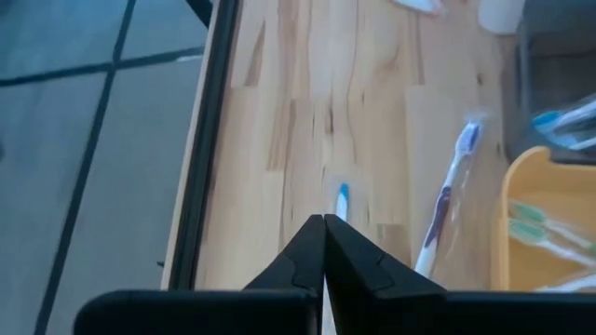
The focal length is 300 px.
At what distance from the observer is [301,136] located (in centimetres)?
34.8

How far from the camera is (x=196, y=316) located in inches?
1.35

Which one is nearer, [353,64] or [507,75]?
[507,75]

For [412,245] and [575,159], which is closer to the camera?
[575,159]

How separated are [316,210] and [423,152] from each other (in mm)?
123

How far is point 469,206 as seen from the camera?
0.896 feet

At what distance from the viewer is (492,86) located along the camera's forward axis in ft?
0.982

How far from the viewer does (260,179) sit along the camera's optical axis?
0.348 m

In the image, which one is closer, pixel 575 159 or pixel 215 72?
pixel 575 159

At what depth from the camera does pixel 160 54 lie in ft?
5.823

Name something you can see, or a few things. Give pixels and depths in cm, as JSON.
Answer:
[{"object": "wrapped toothbrush", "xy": [447, 201], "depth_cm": 27.8}]

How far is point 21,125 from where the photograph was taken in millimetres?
2001

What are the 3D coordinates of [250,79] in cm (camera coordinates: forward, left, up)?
(39.7, 6.4, 12.0)

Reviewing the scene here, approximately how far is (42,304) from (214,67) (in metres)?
1.824

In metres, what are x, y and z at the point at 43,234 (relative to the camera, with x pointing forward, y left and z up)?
(1.655, 1.425, -0.359)

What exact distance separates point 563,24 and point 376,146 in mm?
199

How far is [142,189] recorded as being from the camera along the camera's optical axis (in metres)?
1.519

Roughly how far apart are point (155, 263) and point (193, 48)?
116.8 centimetres
